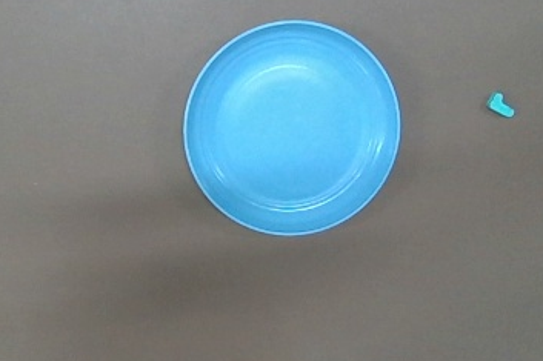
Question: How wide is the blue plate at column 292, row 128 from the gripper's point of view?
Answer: 19.8 cm

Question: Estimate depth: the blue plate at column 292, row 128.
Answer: Somewhere near 55.9 cm.

